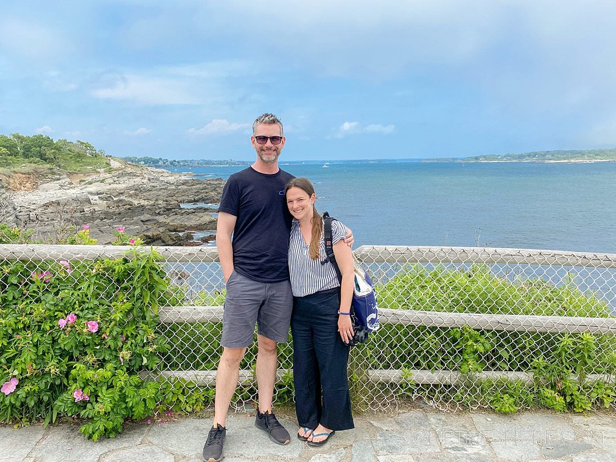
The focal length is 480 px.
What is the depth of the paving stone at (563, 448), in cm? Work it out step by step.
Opposite edges: (540, 451), (593, 446)
Actual span ≈ 36.6 cm
Apparent span = sqrt((593 - 540)^2 + (451 - 446)^2) = 53 px
Depth = focal length * actual span / apparent span = 480 * 36.6 / 53 = 331.5 cm
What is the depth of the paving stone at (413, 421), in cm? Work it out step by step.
Opposite edges: (395, 421), (429, 420)
Actual span ≈ 26.1 cm
Apparent span = sqrt((429 - 395)^2 + (421 - 420)^2) = 34 px
Depth = focal length * actual span / apparent span = 480 * 26.1 / 34 = 368.5 cm
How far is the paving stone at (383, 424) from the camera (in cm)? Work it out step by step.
Opposite edges: (370, 422), (396, 421)
Actual span ≈ 20.0 cm
Apparent span = sqrt((396 - 370)^2 + (422 - 421)^2) = 26 px
Depth = focal length * actual span / apparent span = 480 * 20.0 / 26 = 369.2 cm
